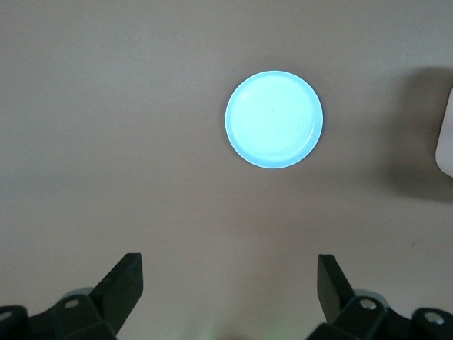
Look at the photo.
the blue plate seen at <274, 113> ahead of fingertips along the tool axis (inches)	16.7
the blue plate seen at <274, 113> sideways distance from gripper (inches)	right: 2.3
